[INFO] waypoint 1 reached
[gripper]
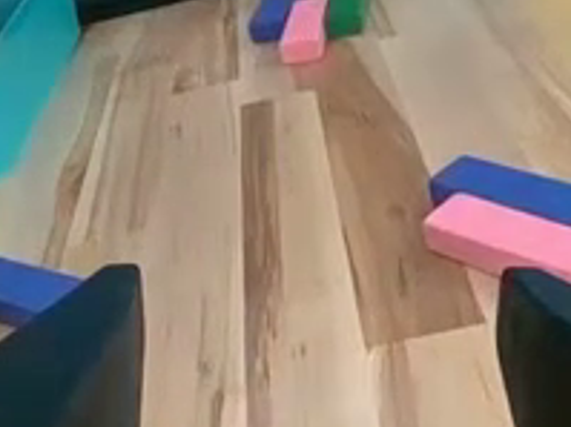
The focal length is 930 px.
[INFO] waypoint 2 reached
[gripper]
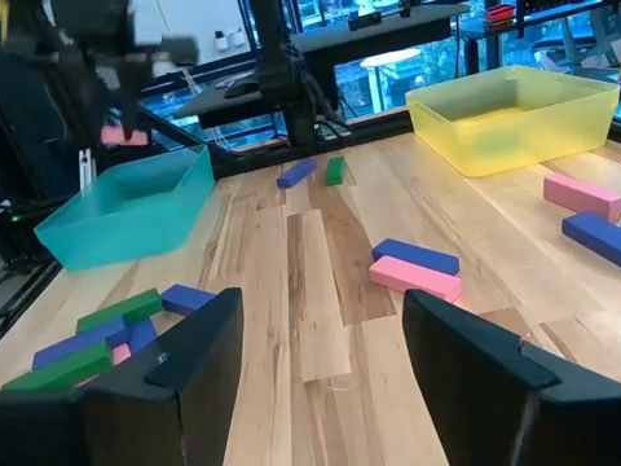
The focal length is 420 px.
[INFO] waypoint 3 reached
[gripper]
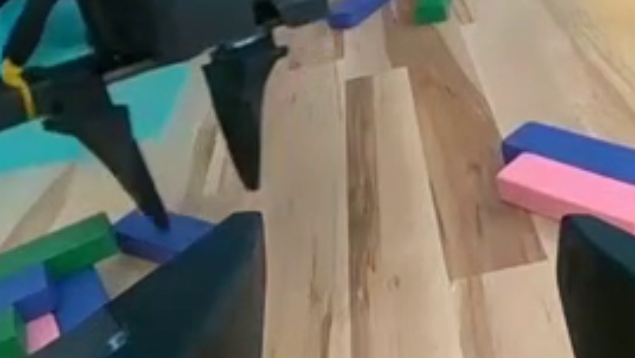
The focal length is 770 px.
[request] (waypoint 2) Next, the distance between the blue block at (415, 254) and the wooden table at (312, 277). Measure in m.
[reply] Somewhere around 0.099 m.
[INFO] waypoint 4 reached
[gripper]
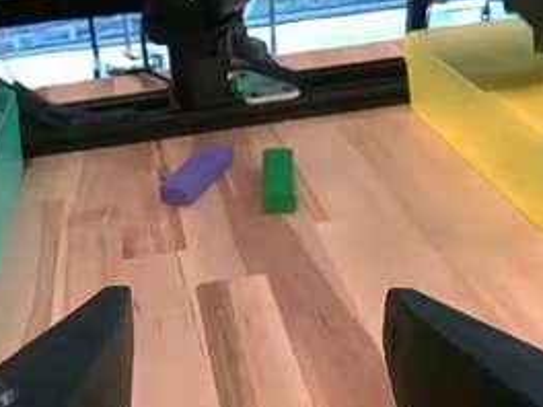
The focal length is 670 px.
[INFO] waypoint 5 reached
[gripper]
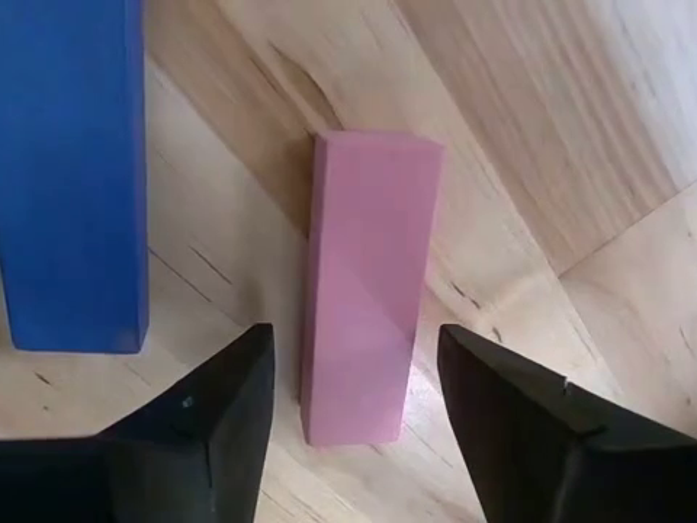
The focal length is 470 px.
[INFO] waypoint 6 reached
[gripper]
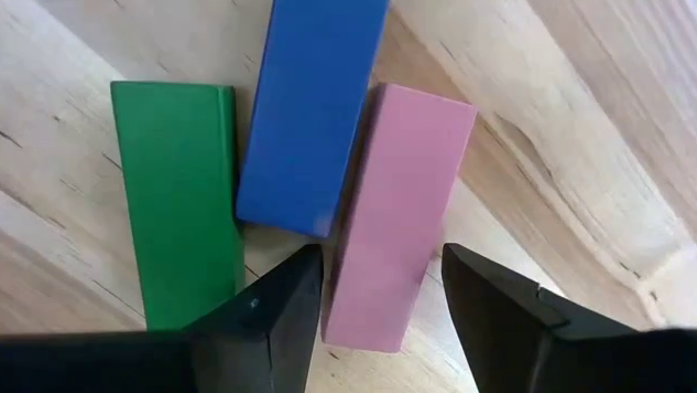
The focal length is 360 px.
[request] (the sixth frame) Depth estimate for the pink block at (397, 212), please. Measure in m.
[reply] It's about 0.088 m away.
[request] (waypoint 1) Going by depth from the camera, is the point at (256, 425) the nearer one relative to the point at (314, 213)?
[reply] yes
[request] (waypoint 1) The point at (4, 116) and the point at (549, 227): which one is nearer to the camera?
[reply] The point at (549, 227) sits closer.
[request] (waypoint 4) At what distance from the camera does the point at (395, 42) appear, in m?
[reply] That's 0.753 m.
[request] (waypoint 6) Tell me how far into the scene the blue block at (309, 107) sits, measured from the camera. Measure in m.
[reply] That's 0.079 m.
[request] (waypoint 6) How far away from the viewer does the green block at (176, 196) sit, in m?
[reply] Somewhere near 0.081 m.
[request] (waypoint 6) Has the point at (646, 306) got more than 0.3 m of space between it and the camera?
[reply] no
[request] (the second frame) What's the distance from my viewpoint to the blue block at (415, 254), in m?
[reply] Somewhere near 0.373 m.
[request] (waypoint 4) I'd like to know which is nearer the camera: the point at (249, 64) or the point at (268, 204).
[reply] That's the point at (268, 204).
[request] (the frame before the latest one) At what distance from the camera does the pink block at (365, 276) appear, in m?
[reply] Approximately 0.099 m.
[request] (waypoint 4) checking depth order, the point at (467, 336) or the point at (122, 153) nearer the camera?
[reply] The point at (467, 336), by the look of it.
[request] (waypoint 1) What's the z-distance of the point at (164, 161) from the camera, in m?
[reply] The depth is 0.499 m.
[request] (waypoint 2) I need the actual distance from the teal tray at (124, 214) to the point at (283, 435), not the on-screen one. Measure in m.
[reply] About 0.344 m, straight-line.
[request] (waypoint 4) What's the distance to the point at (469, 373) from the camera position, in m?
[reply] Close to 0.082 m.
